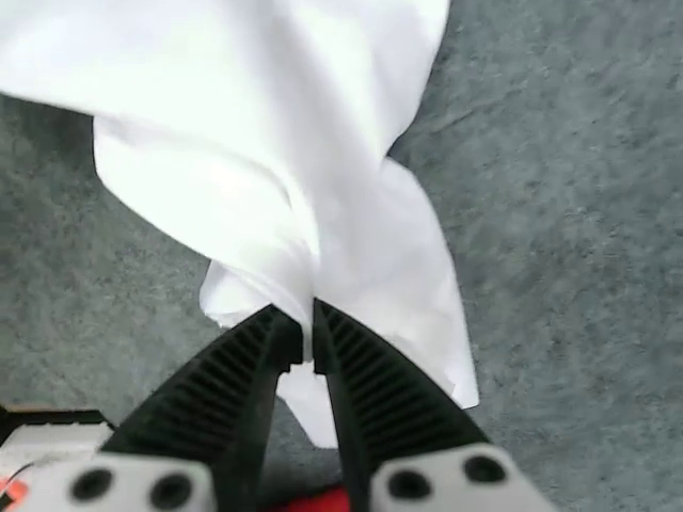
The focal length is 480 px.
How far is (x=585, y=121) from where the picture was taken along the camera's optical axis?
199mm

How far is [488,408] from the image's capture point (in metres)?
0.264

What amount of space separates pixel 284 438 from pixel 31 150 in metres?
0.193

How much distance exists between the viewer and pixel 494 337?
9.62 inches

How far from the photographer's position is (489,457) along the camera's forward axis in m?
0.078

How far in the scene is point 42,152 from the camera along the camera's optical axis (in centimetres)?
20.7

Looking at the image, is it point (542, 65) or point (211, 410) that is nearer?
point (211, 410)

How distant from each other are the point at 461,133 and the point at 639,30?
7.5 centimetres

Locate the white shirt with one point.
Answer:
(268,140)

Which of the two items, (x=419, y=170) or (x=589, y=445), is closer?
(x=419, y=170)

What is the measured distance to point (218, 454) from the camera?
0.082 metres

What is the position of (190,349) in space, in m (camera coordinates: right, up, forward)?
(-0.074, -0.052, 0.250)

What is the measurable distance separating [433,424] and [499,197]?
0.147 meters

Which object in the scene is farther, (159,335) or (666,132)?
(159,335)

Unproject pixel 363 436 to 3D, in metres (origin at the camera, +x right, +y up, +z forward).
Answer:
(0.005, -0.034, 0.088)

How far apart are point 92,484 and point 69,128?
17.2 centimetres

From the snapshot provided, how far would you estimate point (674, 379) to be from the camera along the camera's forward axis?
255 millimetres

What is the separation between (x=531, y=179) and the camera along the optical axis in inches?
8.28
